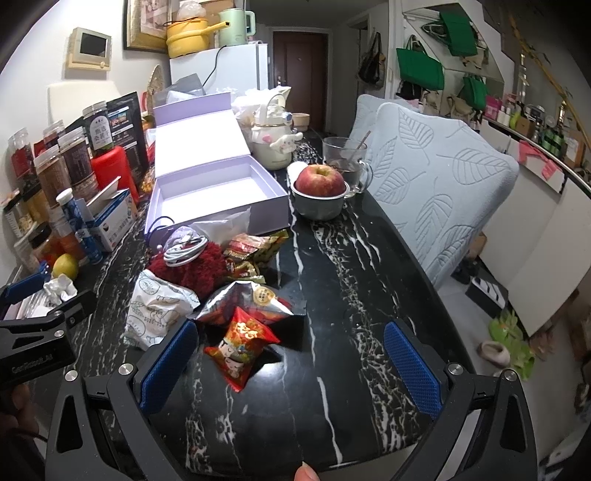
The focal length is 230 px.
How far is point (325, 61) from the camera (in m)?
2.76
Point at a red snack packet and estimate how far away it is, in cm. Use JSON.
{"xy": [245, 339], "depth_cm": 18.8}
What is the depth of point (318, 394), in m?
0.18
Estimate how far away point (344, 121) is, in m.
3.03
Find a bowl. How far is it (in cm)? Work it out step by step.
Location: (313, 207)
Edge pixels: (293, 203), (344, 201)
Apparent size = sqrt((344 - 293)**2 + (203 - 201)**2) = 51 px
Actual size ~ 8.2 cm
Depth = focal length * actual size / apparent size = 230 * 8.2 / 51 = 37.0 cm
